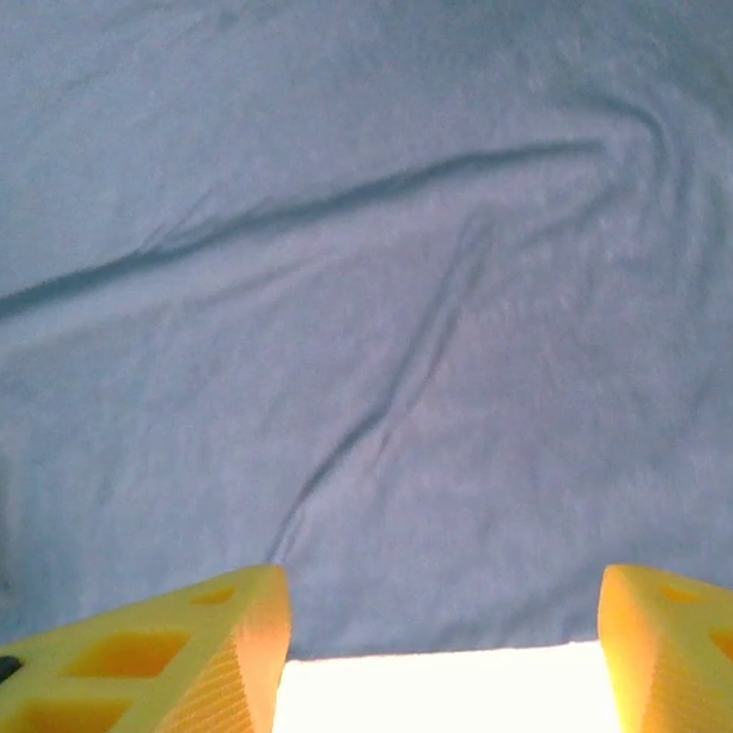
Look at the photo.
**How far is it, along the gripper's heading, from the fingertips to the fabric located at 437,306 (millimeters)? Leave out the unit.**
174

